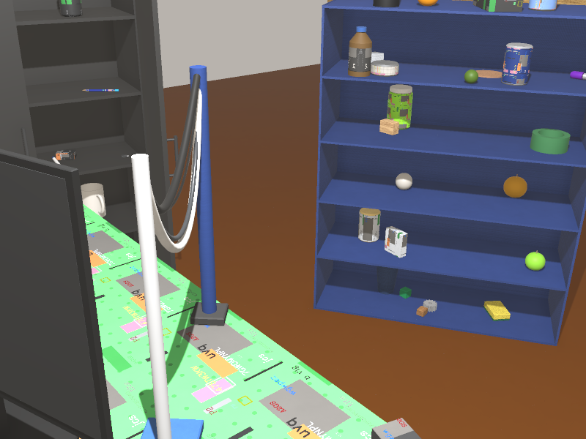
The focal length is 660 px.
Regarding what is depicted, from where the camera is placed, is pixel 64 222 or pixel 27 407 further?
pixel 27 407

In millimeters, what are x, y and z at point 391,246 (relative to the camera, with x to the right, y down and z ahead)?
(336, 94, 2240)

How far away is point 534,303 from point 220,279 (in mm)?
1154

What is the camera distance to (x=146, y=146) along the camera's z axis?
7.297 feet

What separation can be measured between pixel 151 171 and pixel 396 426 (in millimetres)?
1534

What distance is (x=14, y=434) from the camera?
85.6cm

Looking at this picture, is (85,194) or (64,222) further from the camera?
(85,194)

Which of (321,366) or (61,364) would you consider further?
(321,366)

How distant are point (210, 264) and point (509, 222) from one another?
122.1cm

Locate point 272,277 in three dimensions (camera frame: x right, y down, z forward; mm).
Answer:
(-77, 223, 2515)

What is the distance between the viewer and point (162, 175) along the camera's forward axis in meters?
1.960

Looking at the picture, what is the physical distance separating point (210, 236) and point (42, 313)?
427mm

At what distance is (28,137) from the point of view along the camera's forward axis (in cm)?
200.9

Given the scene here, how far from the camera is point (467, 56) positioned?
2.123 meters

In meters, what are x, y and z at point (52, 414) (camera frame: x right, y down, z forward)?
(-0.263, 0.213, 0.717)

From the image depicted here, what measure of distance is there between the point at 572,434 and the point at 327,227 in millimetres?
1019

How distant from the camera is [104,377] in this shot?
65.3 cm

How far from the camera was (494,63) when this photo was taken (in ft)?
6.922

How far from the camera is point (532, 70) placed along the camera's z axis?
208.8 centimetres

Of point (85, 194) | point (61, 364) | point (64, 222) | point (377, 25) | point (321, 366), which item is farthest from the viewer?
point (85, 194)

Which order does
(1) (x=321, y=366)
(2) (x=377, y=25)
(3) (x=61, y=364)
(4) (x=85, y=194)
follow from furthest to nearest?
(4) (x=85, y=194) > (2) (x=377, y=25) > (1) (x=321, y=366) > (3) (x=61, y=364)

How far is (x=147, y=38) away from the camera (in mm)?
1876

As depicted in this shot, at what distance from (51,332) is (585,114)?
1889 millimetres
